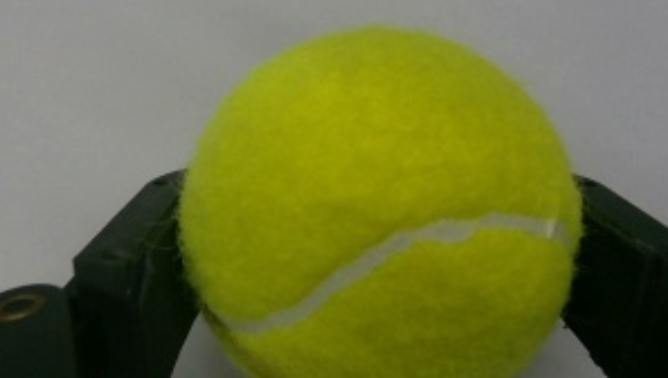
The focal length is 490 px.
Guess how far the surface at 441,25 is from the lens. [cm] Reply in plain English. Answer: The surface at 441,25 appears at a camera distance of 14.5 cm.
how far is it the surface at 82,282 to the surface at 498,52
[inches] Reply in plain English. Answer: The distance of the surface at 82,282 from the surface at 498,52 is about 4.9 in.
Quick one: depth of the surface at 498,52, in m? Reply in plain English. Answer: The surface at 498,52 is at a depth of 0.143 m.
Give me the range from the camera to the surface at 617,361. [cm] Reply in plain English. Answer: From the lens, the surface at 617,361 is about 7.6 cm away.
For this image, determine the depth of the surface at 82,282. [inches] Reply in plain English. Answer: Relative to the camera, the surface at 82,282 sits at a depth of 2.6 in.
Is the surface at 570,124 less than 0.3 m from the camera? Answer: Yes.
